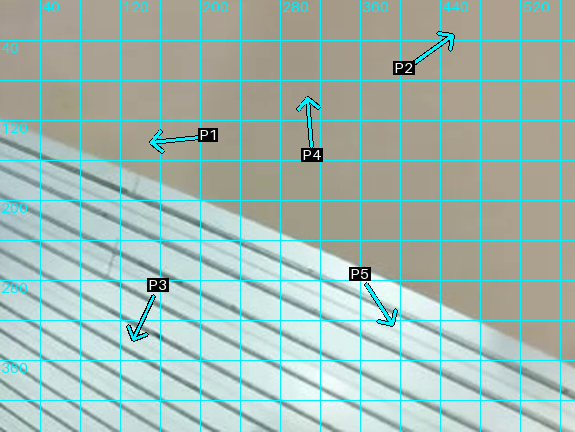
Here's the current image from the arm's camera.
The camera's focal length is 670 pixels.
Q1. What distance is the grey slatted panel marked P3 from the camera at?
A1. 647 millimetres

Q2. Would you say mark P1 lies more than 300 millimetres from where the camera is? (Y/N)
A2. Y

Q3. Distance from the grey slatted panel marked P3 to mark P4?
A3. 340 millimetres

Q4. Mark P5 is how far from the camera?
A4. 554 millimetres

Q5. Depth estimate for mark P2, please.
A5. 393 millimetres

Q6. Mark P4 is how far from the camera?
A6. 428 millimetres

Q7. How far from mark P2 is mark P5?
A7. 256 millimetres

